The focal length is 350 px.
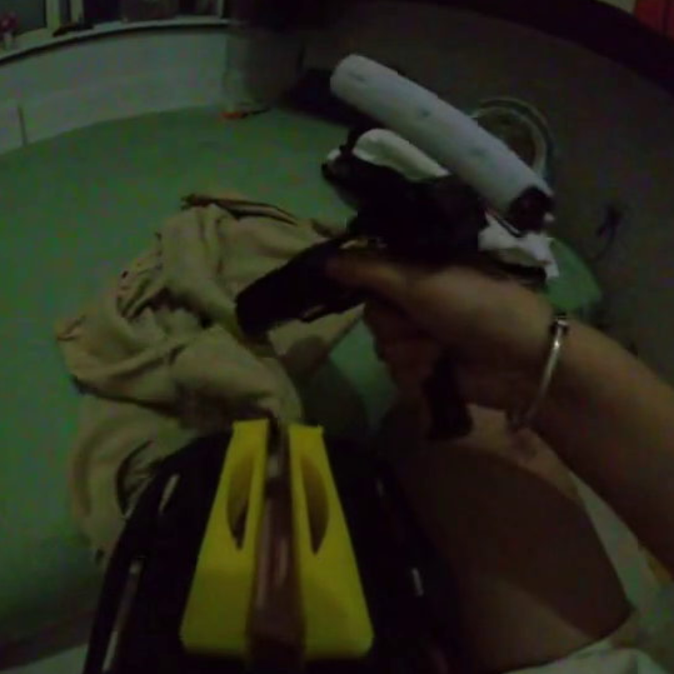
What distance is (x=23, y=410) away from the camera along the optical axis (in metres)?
0.30

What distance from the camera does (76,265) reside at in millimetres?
477

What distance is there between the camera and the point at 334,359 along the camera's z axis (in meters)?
0.45

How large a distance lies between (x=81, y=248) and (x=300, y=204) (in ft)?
1.39

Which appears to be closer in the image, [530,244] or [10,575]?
[10,575]

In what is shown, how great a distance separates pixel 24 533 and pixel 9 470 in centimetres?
7.4

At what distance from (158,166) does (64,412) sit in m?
0.72

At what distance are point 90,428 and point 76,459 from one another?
38mm

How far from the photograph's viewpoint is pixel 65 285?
441 millimetres

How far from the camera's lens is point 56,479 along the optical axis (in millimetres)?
266

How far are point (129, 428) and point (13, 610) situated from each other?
0.871 ft

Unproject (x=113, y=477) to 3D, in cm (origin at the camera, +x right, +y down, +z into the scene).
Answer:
(-22.2, 12.7, 28.2)

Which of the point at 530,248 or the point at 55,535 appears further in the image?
the point at 530,248

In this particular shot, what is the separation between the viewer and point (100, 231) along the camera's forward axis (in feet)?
1.82

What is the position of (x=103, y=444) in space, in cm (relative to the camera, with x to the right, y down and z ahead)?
(-24.5, 10.0, 30.5)

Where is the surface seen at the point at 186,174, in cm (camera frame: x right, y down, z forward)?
(-33.2, -40.9, 77.8)

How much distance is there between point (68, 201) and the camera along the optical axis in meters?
0.63

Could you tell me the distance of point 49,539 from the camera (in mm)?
230

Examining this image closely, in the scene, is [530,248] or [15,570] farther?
[530,248]

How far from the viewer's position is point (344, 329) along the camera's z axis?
0.47 meters

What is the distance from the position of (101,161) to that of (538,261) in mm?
1062
